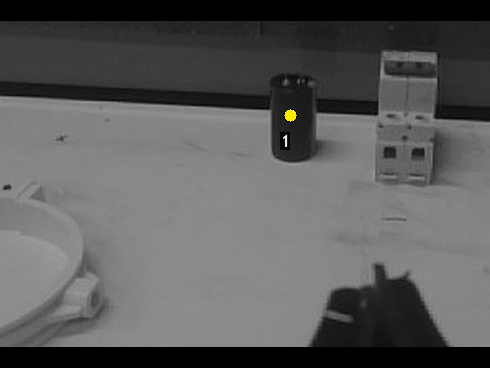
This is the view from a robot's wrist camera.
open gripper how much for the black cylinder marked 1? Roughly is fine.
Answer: 0.03 meters
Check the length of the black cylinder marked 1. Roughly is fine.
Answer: 0.06 meters
